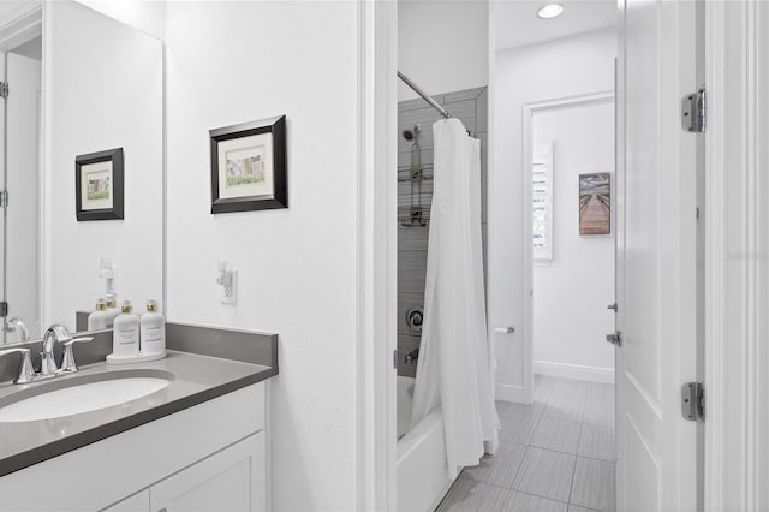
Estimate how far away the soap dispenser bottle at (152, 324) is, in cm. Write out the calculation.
Endpoints: (152, 299), (153, 356)
Actual size: about 20.8 cm
Size in the image = sqrt((153 - 152)^2 + (356 - 299)^2) = 57 px
Focal length: about 420 px
Distance = focal length * actual size / size in the image = 420 * 20.8 / 57 = 153.3 cm
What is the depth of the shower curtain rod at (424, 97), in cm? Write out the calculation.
Endpoints: (396, 71), (450, 118)
Actual size: about 36.4 cm
Size in the image = sqrt((450 - 396)^2 + (118 - 71)^2) = 72 px
Distance = focal length * actual size / size in the image = 420 * 36.4 / 72 = 212.3 cm
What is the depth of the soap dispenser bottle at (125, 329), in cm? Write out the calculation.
Endpoints: (127, 300), (125, 358)
Actual size: about 20.1 cm
Size in the image = sqrt((127 - 125)^2 + (358 - 300)^2) = 58 px
Distance = focal length * actual size / size in the image = 420 * 20.1 / 58 = 145.6 cm
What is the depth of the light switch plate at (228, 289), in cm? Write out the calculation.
Endpoints: (227, 268), (227, 304)
Actual size: about 12.7 cm
Size in the image = 304 - 268 = 36 px
Distance = focal length * actual size / size in the image = 420 * 12.7 / 36 = 148.2 cm
